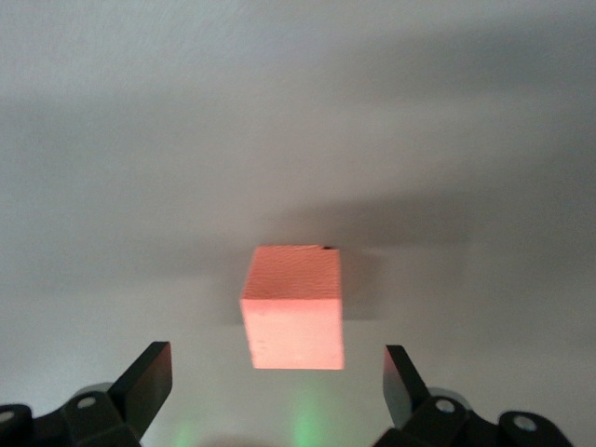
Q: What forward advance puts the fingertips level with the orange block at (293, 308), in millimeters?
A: 53
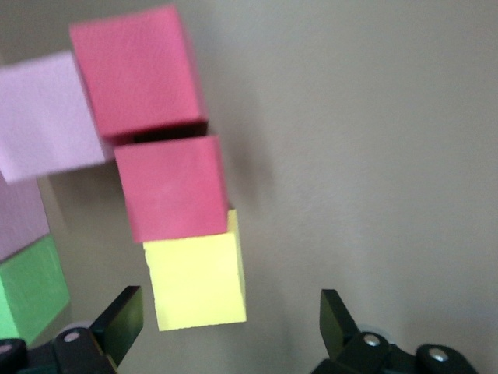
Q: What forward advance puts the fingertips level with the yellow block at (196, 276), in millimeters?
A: 27
